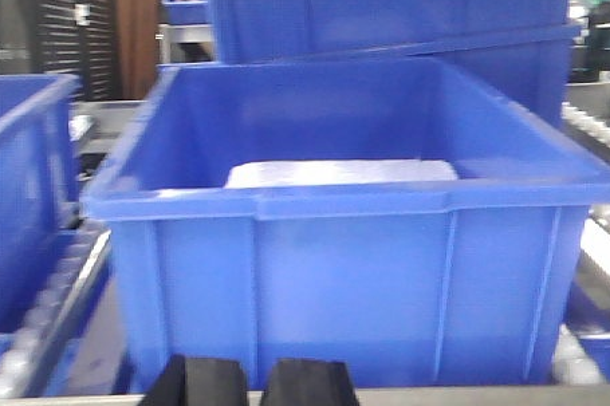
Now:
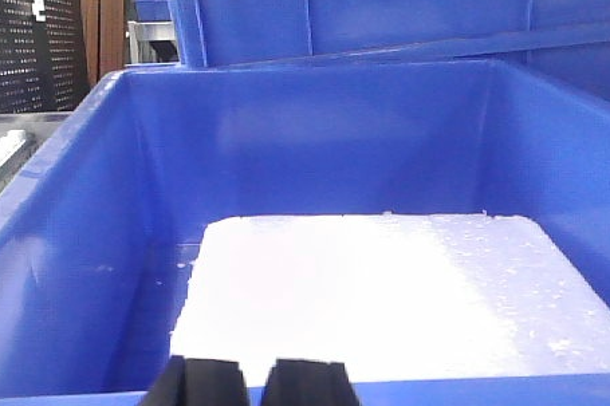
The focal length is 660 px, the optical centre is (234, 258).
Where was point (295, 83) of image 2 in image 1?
[297, 74]
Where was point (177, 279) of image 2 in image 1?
hidden
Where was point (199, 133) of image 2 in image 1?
[230, 109]
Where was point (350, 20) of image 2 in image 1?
[335, 30]
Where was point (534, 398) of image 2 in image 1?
[370, 185]
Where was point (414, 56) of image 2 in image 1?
[380, 55]
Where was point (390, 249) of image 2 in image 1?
[354, 178]
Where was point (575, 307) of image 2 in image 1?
hidden
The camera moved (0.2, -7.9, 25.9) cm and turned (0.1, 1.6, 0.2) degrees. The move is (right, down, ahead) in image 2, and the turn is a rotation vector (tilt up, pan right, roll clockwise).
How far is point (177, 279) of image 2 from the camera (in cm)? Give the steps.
Same point in image 1: hidden, so can't triangulate
Depth by eye ≈ 56.3 cm
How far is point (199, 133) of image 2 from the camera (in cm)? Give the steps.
Same point in image 1: (230, 109)
Lens distortion: small
With the camera's turn undone = (230, 109) rotated by (-0.1, -1.6, -0.2) degrees = (211, 110)
Shift in y = 110 - 133 = -23 px
Pixels from centre = 110 - 258 = -148 px
Depth = (focal length * move down - pixels from centre * move ahead) / shift = (660 * (-7.9) - (-148) * 25.9) / (-23) = (-5214 - (-3833.2)) / (-23) = -1380.8 / (-23) = 60.0 cm
